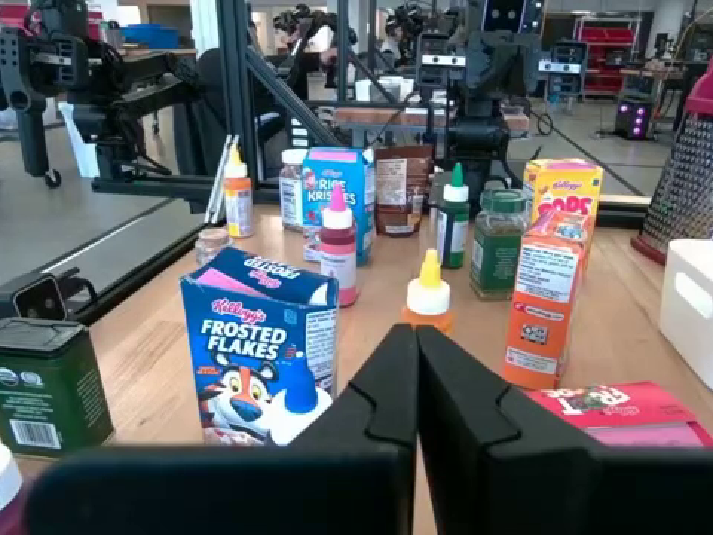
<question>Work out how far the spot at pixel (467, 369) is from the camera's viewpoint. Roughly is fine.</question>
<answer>0.08 meters</answer>
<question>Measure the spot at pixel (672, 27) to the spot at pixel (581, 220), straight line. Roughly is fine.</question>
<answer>5.44 meters</answer>
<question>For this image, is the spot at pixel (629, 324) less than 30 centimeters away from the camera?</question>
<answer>no</answer>
